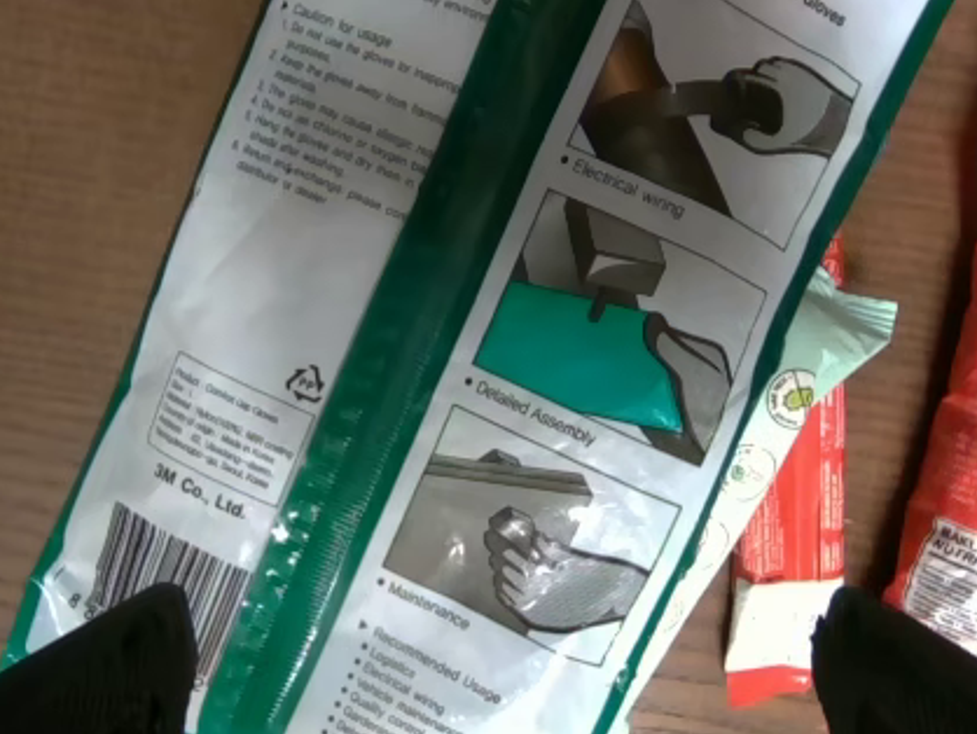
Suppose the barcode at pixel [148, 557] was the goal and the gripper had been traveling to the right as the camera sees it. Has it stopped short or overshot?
overshot
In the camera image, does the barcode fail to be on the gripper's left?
no
